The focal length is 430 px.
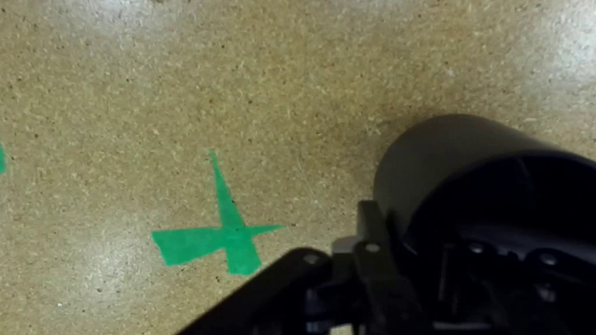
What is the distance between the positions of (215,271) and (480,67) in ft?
0.649

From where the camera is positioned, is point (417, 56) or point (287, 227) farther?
point (287, 227)

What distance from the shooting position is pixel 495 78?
0.750 feet

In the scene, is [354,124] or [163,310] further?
[163,310]

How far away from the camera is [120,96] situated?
249mm

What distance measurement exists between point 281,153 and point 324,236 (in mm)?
57

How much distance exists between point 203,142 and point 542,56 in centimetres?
19.3

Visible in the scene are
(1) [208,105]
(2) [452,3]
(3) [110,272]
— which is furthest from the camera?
(3) [110,272]

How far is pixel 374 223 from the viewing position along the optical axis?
0.145m

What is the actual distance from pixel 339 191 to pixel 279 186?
0.036m

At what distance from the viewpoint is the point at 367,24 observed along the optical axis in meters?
0.228

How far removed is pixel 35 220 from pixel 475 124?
263 millimetres

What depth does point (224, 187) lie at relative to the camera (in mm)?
258

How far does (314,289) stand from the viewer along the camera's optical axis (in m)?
0.114

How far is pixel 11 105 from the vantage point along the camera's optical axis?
10.11 inches

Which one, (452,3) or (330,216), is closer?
(452,3)

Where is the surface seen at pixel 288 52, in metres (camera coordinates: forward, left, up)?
(0.235, 0.005, 0.062)

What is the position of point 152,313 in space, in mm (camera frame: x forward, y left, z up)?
(286, 95, -96)

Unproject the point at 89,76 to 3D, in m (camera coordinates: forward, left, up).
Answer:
(0.248, 0.115, 0.051)

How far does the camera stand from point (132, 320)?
0.289 meters

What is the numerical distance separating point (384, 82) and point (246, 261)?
0.138m

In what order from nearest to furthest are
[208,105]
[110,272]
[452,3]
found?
[452,3] < [208,105] < [110,272]

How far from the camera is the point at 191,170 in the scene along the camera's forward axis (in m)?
0.257
